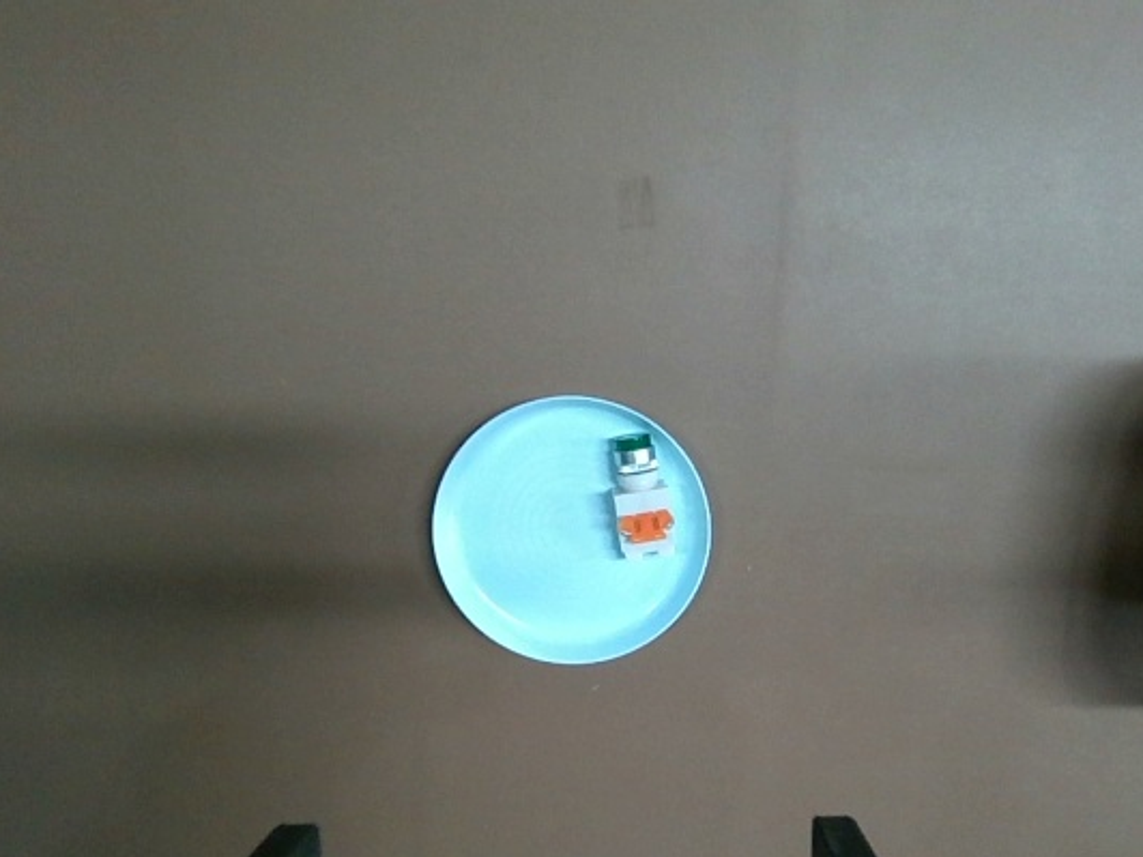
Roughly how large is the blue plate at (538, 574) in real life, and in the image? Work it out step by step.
True size ≈ 18.4 cm
Edge pixels: (432, 529), (710, 529)
Size in the image = 710 − 432 = 278 px
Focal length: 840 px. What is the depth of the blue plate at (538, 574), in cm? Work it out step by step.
Distance from the camera = focal length × true size ÷ size in the image = 840 × 18.4 ÷ 278 = 55.6 cm
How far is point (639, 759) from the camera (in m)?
0.61
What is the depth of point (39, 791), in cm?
60.6
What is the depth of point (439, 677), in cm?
59.2
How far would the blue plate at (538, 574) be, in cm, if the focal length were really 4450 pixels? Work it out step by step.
Distance from the camera = focal length × true size ÷ size in the image = 4450 × 18.4 ÷ 278 = 294.5 cm
